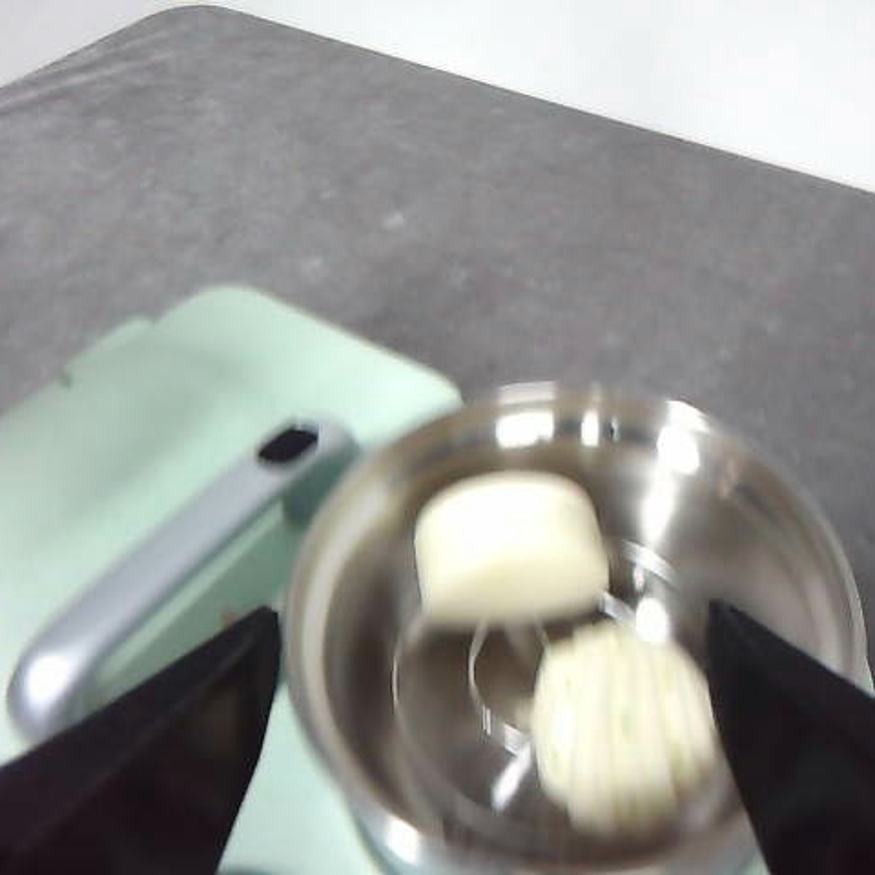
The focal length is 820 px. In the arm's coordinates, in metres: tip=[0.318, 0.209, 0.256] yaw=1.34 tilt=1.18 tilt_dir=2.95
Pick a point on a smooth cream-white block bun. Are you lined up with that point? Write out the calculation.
Smooth cream-white block bun: pixel (509, 551)
Spot straight below the gripper: (530, 860)
Error right in the picture ~ -0.003 m
Error up in the picture ~ 0.088 m
Picture right, in the arm's axes = (cos(yaw), sin(yaw)) = (cos(1.34), sin(1.34)) = (0.229, 0.973)
Picture up, in the arm's axes = (-sin(yaw), cos(yaw)) = (-0.973, 0.229)
Move = error right * picture right + error up * picture up = -0.003 * (0.229, 0.973) + 0.088 * (-0.973, 0.229) = (-0.086, 0.017) m
Target = tip + move = (0.318, 0.209) + (-0.086, 0.017) = (0.232, 0.226) m
Length of the move = sqrt((-0.086)**2 + 0.017**2) = 0.088 m
Lined up (within 0.02 m)? 0.088 >= 0.02, so no
